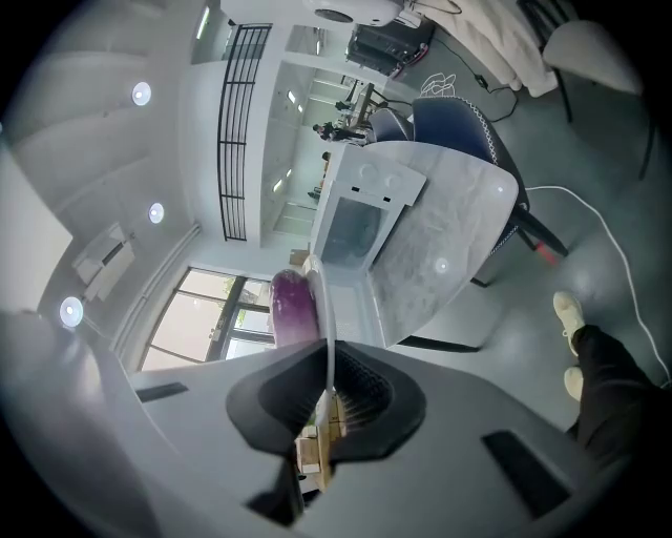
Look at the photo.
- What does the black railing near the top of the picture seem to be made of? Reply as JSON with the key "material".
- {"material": "metal"}
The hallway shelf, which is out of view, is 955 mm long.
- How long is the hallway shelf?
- 955 mm
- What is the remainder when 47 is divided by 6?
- 5
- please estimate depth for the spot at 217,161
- 3128 mm.
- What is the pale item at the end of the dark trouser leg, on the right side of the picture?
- a shoe
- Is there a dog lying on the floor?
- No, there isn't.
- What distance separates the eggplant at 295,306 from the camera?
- 124 mm.
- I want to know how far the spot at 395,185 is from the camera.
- 395 mm.
